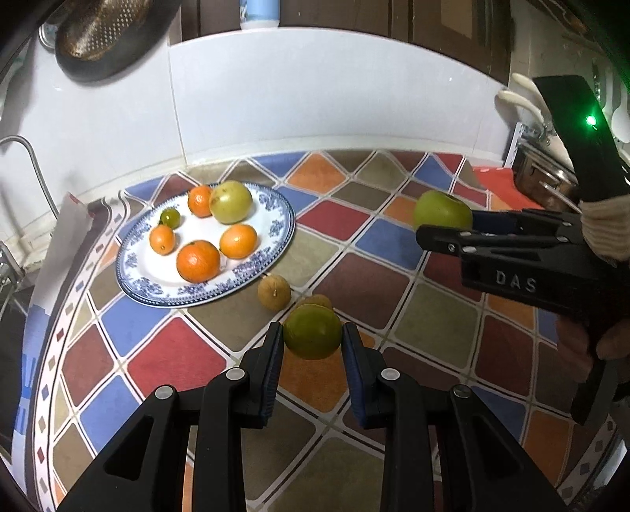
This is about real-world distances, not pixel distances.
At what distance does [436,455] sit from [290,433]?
95 millimetres

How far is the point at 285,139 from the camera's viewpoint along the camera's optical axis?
1.110ft

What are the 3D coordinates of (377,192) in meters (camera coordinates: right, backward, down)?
(0.095, -0.331, -0.110)

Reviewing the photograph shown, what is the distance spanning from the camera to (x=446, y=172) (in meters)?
0.380

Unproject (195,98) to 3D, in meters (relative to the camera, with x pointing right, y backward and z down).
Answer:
(-0.165, -0.252, -0.241)

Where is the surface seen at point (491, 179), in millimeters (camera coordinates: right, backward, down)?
(401, -404, -198)

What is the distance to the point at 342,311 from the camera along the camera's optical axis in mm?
188

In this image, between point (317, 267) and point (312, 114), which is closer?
point (317, 267)

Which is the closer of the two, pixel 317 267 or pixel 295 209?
pixel 317 267

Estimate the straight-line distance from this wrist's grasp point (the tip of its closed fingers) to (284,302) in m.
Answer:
0.055

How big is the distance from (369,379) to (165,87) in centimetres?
39.9

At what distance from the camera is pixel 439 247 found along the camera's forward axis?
0.141m

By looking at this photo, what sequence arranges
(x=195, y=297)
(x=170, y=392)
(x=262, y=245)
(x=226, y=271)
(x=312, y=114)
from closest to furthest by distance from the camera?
(x=170, y=392), (x=195, y=297), (x=226, y=271), (x=262, y=245), (x=312, y=114)

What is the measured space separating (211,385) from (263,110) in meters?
0.356

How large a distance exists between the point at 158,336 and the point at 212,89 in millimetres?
319

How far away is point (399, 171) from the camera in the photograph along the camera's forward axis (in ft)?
1.201

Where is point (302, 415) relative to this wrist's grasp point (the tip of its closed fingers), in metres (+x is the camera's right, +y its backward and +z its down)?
(-0.006, 0.000, 0.058)

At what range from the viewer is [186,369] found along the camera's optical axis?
148 mm

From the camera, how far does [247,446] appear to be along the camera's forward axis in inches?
4.51

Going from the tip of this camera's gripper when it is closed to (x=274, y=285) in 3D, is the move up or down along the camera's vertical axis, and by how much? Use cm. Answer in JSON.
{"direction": "up", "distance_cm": 2.1}

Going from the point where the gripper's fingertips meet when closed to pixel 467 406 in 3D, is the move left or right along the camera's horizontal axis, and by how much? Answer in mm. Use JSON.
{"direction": "right", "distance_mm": 48}

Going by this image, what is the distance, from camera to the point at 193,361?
15.3cm

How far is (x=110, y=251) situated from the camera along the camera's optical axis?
9.54 inches

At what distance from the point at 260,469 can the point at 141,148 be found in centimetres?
42.0

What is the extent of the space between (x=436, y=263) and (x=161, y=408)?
0.250 m

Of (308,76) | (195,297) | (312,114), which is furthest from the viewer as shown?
(312,114)
